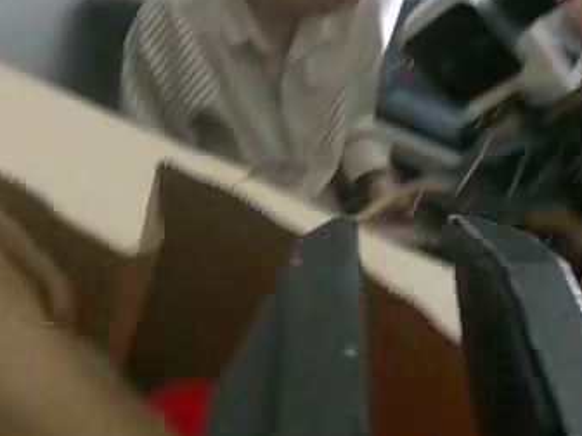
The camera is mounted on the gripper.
Can you tell how far the point at (x=527, y=336) is from the camera? [centimetres] Tell me briefly. -> About 6.5 centimetres from the camera.
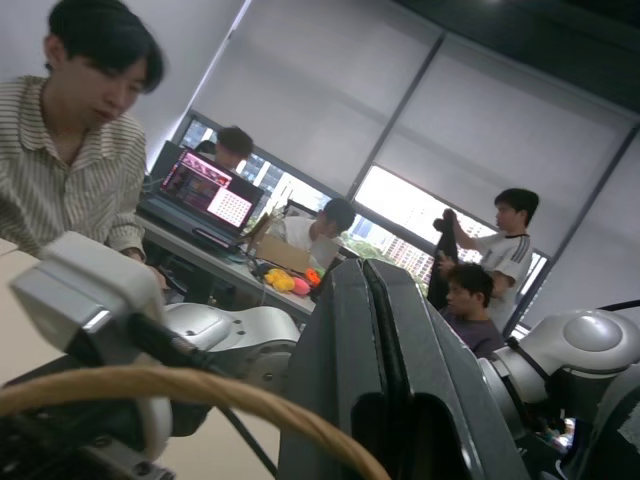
Can you tell how far the point at (x=107, y=144) is from the camera? [centimetres] Tell me briefly. -> About 89.0 centimetres from the camera.
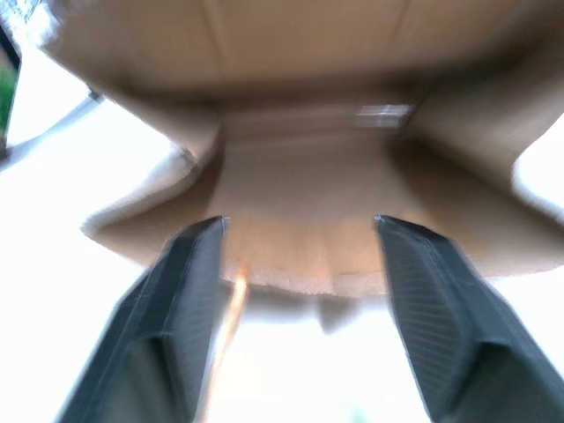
Can you tell how far the point at (x=384, y=224) is from the camera? [centimetres] Tell me briefly. -> About 9.7 centimetres from the camera.
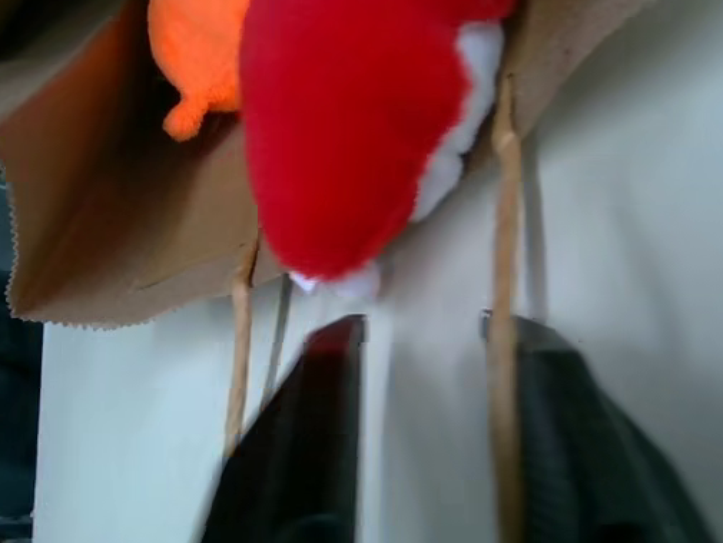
Can you tell how far the point at (x=622, y=2) is from the camera? [centimetres] Tell me briefly. -> About 7.6 centimetres from the camera.
